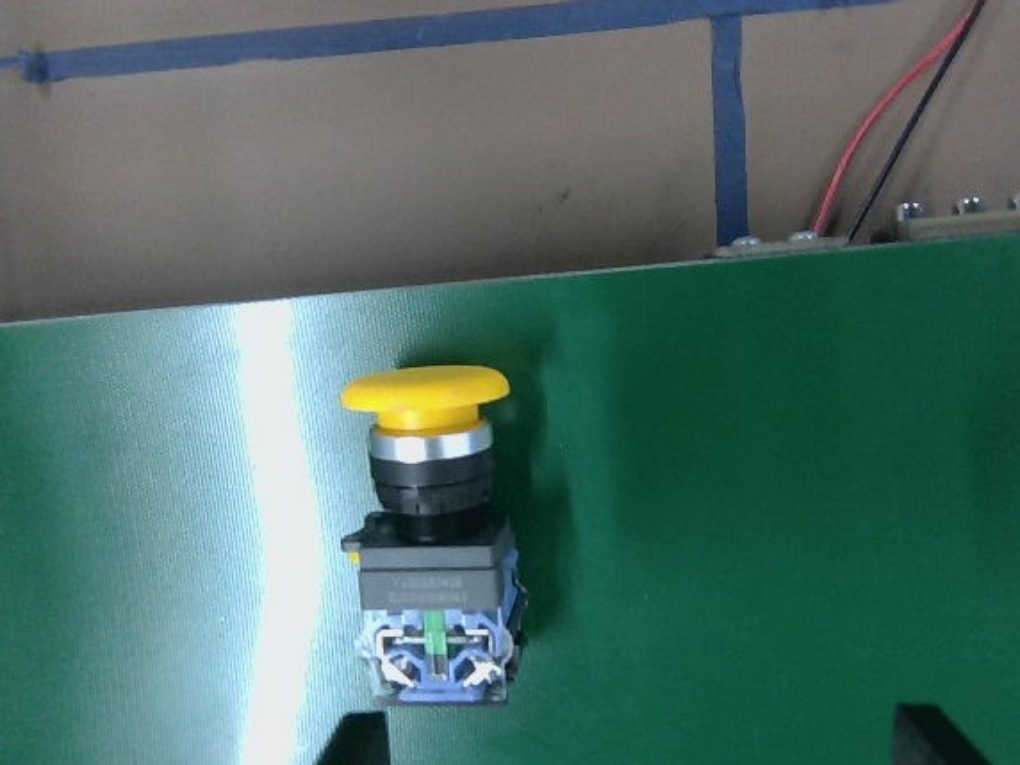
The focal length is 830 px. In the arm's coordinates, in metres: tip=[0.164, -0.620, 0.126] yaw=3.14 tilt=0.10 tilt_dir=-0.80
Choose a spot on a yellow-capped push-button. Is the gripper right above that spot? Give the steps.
Yellow-capped push-button: pixel (430, 400)
Going straight down, the gripper lands at: (636, 640)
Gap right in the picture ~ -0.045 m
Gap up in the picture ~ 0.064 m
Picture right, in the arm's axes = (cos(yaw), sin(yaw)) = (cos(3.14), sin(3.14)) = (-1.000, 0.002)
Picture up, in the arm's axes = (-sin(yaw), cos(yaw)) = (-0.002, -1.000)
Move = gap right * picture right + gap up * picture up = -0.045 * (-1.000, 0.002) + 0.064 * (-0.002, -1.000) = (0.045, -0.064) m
New position = tip + move = (0.164, -0.620) + (0.045, -0.064) = (0.209, -0.684) m
Length of the move = sqrt(0.045**2 + (-0.064)**2) = 0.078 m
Lined up (within 0.02 m)? 0.078 >= 0.02, so no
